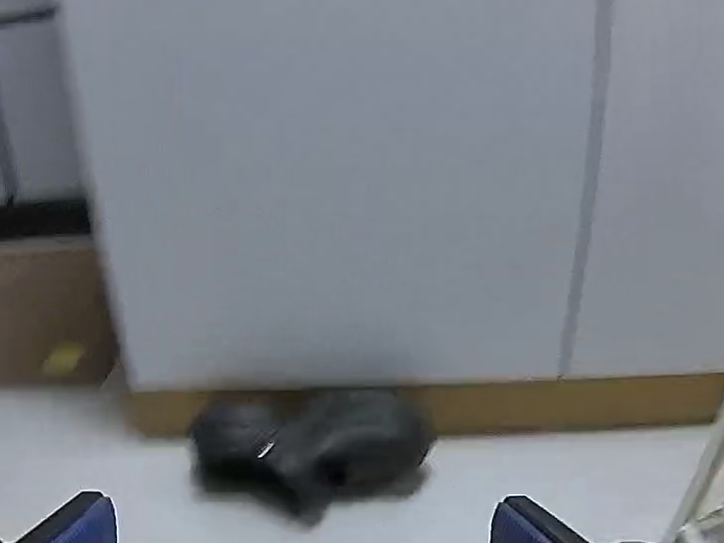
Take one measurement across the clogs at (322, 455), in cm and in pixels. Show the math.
Real size ~ 24.9 cm
Edge pixels: (197, 465), (429, 447)
Size in the image = sqrt((429 - 197)**2 + (465 - 447)**2) = 233 px
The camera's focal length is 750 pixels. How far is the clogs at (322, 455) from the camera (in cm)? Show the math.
Distance = focal length * real size / size in the image = 750 * 24.9 / 233 = 80.2 cm
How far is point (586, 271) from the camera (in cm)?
72.0
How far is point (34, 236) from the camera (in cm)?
130.0
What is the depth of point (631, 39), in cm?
58.2
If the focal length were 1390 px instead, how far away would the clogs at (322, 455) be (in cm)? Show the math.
Distance = focal length * real size / size in the image = 1390 * 24.9 / 233 = 148.5 cm
